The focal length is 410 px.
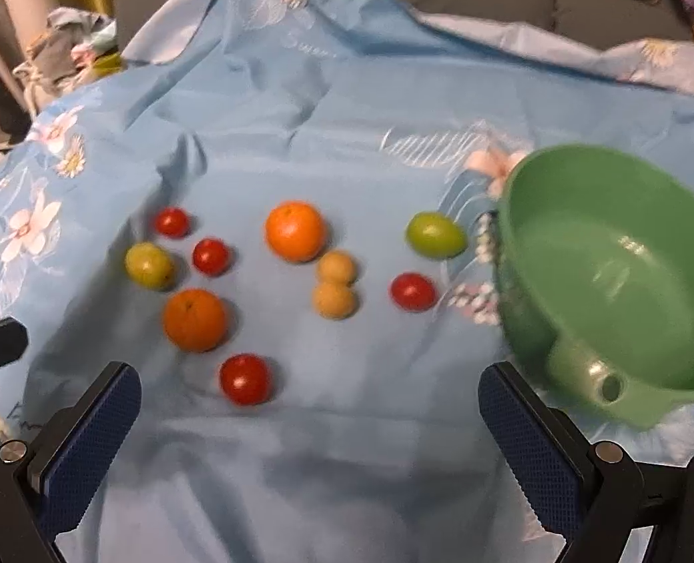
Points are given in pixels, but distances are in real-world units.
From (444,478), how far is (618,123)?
43.0cm

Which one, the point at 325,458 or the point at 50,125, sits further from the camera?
the point at 50,125

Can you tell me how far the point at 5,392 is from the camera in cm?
22.2

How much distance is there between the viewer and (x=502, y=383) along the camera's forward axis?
10.1 centimetres

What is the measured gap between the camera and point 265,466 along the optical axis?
197 millimetres

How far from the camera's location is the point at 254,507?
0.626 ft

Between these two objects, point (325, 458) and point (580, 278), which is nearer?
point (325, 458)

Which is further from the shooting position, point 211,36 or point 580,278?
point 211,36

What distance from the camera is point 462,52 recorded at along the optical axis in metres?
0.520

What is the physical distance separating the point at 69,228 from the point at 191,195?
0.130 metres

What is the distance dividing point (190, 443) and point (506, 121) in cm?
42.3

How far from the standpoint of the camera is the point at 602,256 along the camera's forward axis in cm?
28.4

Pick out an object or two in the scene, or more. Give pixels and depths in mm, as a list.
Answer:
- empty green plastic bowl [626, 283]: 271 mm
- flowered blue cloth [313, 123]: 378 mm

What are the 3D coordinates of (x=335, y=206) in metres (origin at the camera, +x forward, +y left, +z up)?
(0.339, 0.009, 0.062)

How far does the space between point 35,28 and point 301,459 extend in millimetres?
1279

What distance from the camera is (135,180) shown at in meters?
0.337

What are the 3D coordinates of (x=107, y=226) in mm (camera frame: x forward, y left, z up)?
(326, 218, 47)

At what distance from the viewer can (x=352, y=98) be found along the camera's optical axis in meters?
0.444
